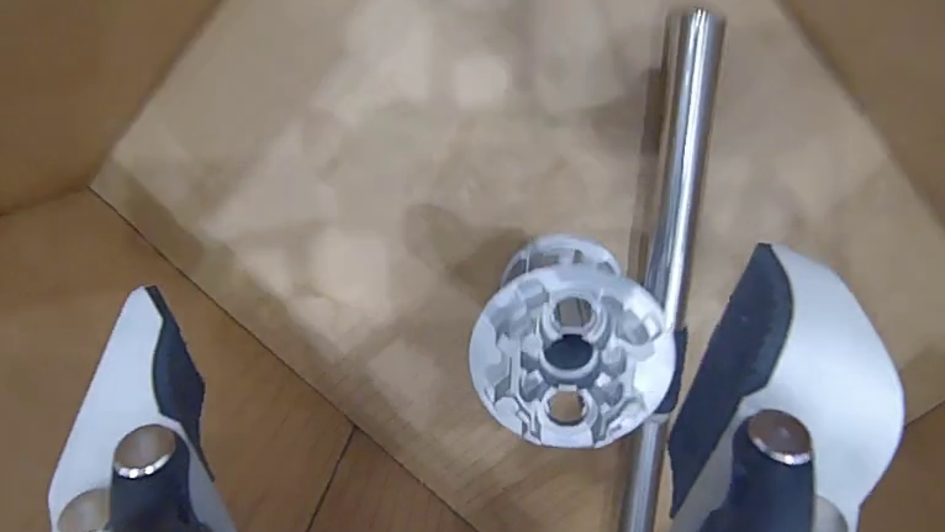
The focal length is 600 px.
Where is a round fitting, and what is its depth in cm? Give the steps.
Location: (571, 348)
Endpoints: (502, 285), (639, 422)
Size in pixels = √((639 - 502)² + (422 - 285)²) = 194 px
Real size ≈ 6.0 cm
Distance = focal length · real size / size in pixels = 600 · 6.0 / 194 = 18.6 cm
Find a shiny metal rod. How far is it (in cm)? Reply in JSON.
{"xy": [692, 54], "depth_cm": 19.2}
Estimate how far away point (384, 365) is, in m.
0.247
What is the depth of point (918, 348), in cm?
22.6
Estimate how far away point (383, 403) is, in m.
0.251
